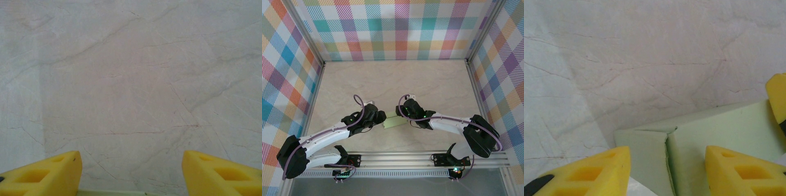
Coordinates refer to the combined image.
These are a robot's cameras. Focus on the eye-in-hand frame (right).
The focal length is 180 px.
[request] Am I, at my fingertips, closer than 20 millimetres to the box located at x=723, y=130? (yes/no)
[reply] No
